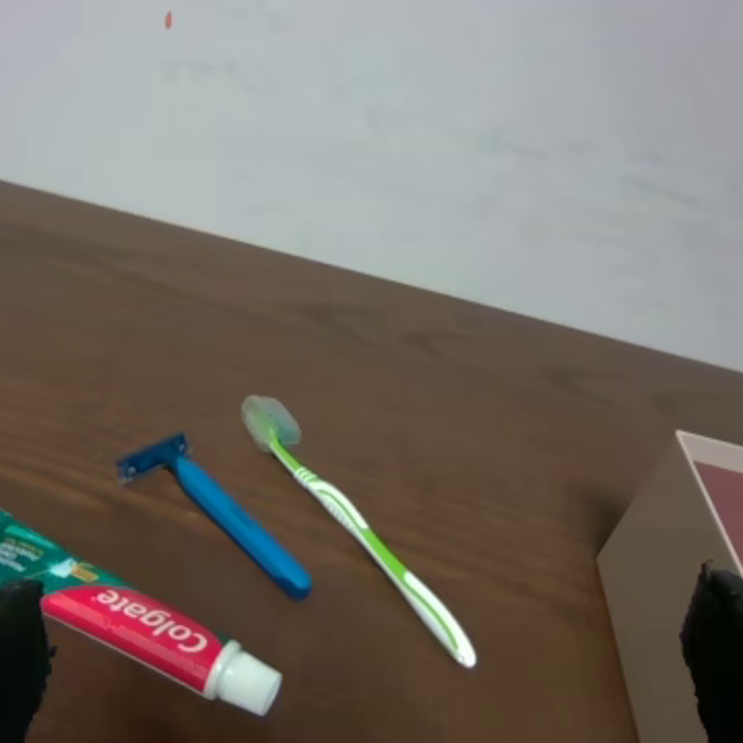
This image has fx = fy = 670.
Is it true that the toothpaste tube is anywhere but the right half of the image?
Answer: yes
When the toothpaste tube is dragged toward the photo's centre, which side of it trails, left or right?
Answer: left
